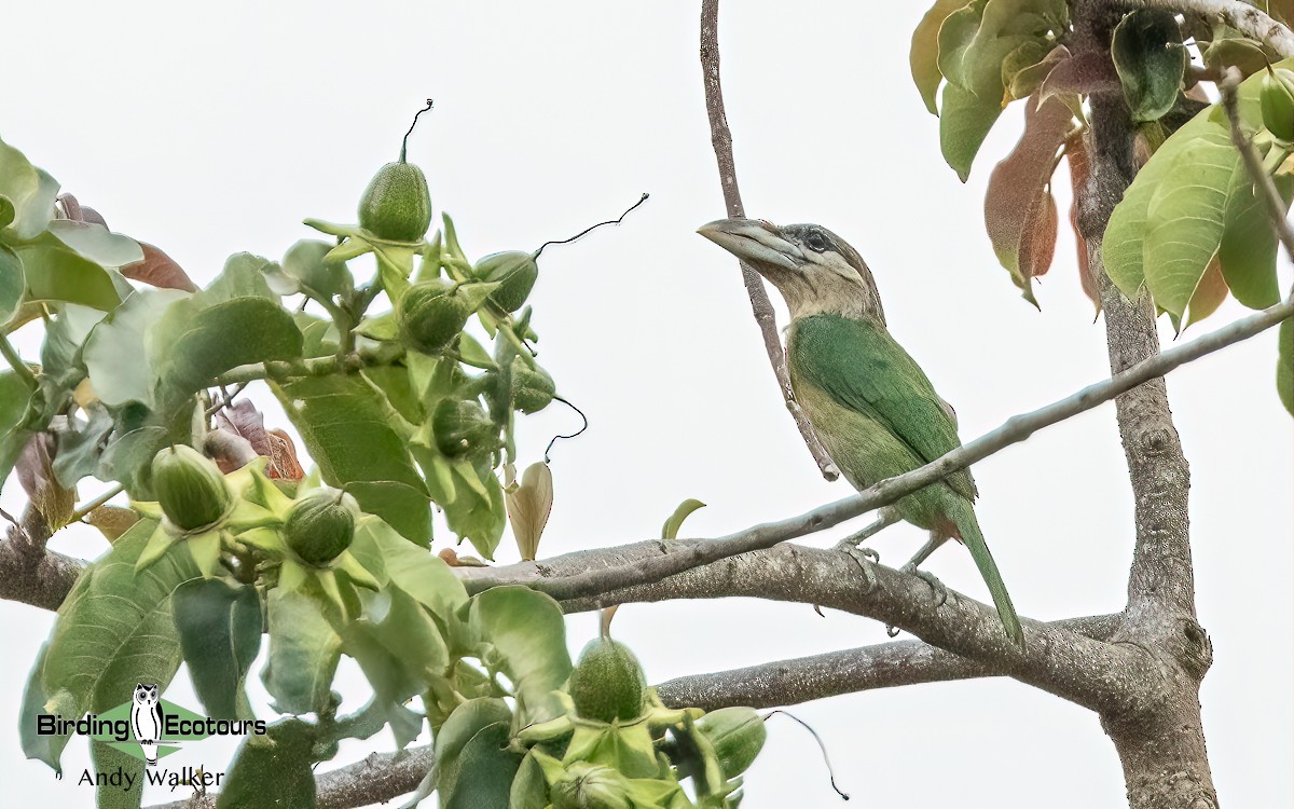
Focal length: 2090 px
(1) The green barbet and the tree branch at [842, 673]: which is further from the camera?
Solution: The green barbet.
